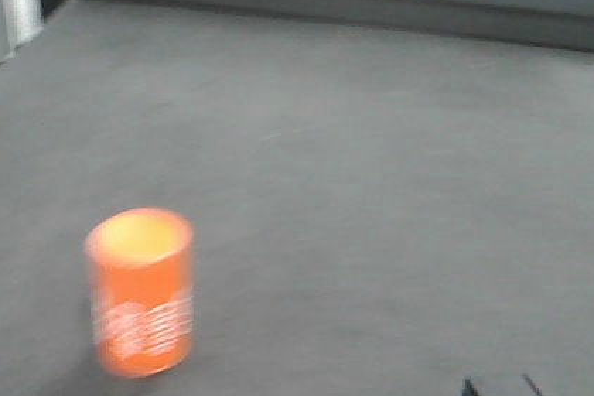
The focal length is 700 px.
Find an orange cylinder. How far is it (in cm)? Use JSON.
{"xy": [137, 251], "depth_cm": 33.9}
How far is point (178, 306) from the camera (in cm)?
36.2
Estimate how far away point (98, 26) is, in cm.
79.3
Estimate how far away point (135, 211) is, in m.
0.501
